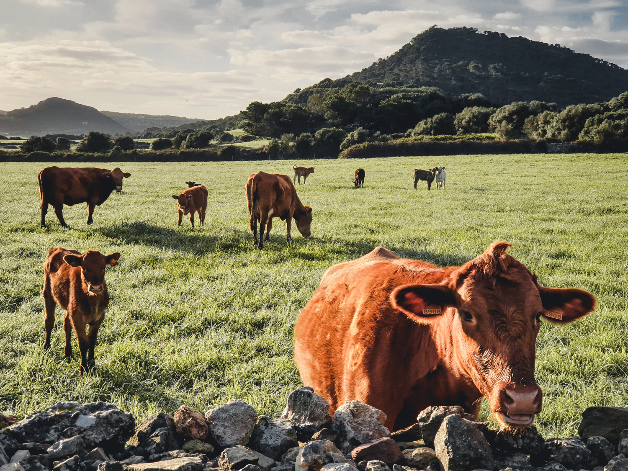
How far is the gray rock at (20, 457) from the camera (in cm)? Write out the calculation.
Opposite edges: (9, 462), (30, 454)
Physical size ≈ 12.0 cm
Apparent size = √((30 − 9)² + (462 − 454)²) = 22 px
Focal length ≈ 370 px
Depth = focal length × physical size ÷ apparent size = 370 × 12.0 ÷ 22 = 201.8 cm
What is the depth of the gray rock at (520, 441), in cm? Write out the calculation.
Opposite edges: (489, 441), (544, 441)
Physical size ≈ 32.6 cm
Apparent size = 544 − 489 = 55 px
Depth = focal length × physical size ÷ apparent size = 370 × 32.6 ÷ 55 = 219.3 cm
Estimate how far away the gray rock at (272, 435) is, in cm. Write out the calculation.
Opposite edges: (253, 429), (298, 446)
Physical size ≈ 30.3 cm
Apparent size = √((298 − 253)² + (446 − 429)²) = 48 px
Depth = focal length × physical size ÷ apparent size = 370 × 30.3 ÷ 48 = 233.6 cm
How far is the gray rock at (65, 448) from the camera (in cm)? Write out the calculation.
Opposite edges: (47, 453), (83, 443)
Physical size ≈ 20.3 cm
Apparent size = √((83 − 47)² + (453 − 443)²) = 37 px
Depth = focal length × physical size ÷ apparent size = 370 × 20.3 ÷ 37 = 203.0 cm
